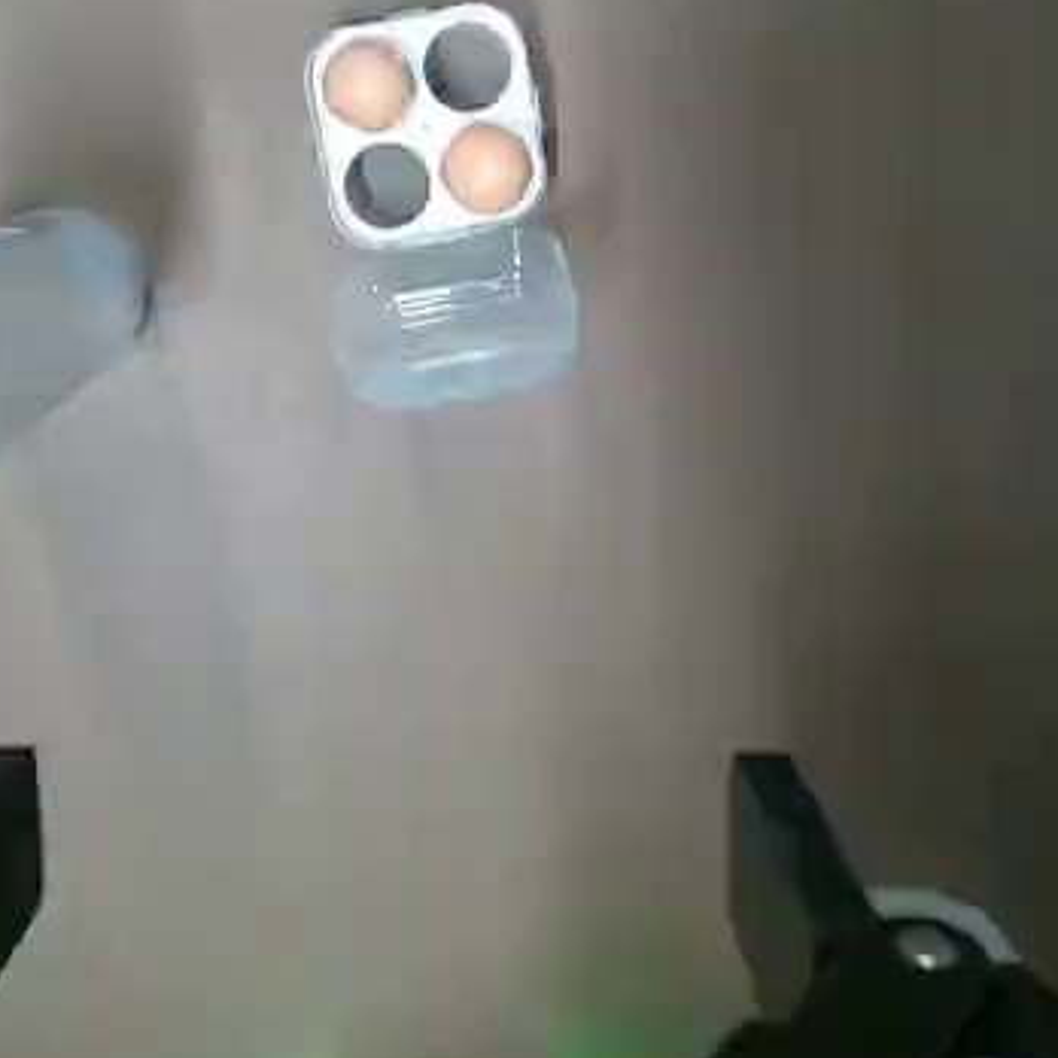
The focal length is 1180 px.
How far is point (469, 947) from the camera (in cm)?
68.0
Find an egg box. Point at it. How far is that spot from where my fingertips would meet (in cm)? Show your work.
Where the fingertips would meet: at (392, 770), depth: about 15.6 cm
Egg box: at (427, 114), depth: about 55.0 cm
Forward = object depth - fingertip depth = 55.0 - 15.6 = 39.4 cm
Right of the fingertips: about -0.5 cm
Down from the fingertips: about -17.8 cm
Straight-line distance = sqrt(forward^2 + right^2 + down^2) = sqrt(39.4^2 + (-0.5)^2 + (-17.8)^2) = 43.2 cm
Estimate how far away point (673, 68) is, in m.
0.571
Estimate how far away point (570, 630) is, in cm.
63.6
